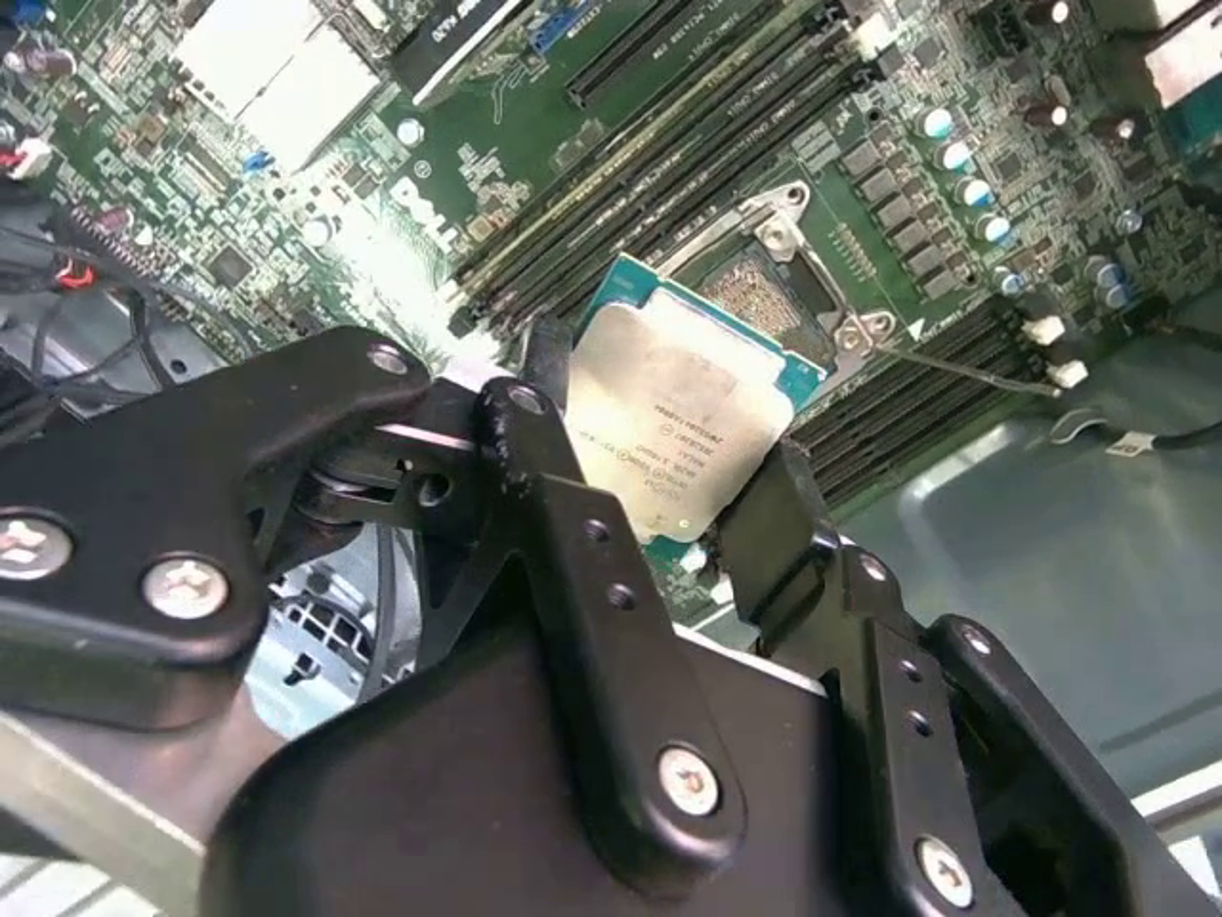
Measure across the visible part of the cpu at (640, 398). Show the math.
Actual size ≈ 4.1 cm
Edge pixels: (572, 358), (758, 467)
Apparent size = sqrt((758 - 572)^2 + (467 - 358)^2) = 216 px
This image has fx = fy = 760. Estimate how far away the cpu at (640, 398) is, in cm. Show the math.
Depth = focal length * actual size / apparent size = 760 * 4.1 / 216 = 14.4 cm
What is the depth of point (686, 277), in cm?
25.8
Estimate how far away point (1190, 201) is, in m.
0.245
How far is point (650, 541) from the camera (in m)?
0.156
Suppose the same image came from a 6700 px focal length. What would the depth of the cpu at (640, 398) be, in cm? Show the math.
Depth = focal length * actual size / apparent size = 6700 * 4.1 / 216 = 127.2 cm
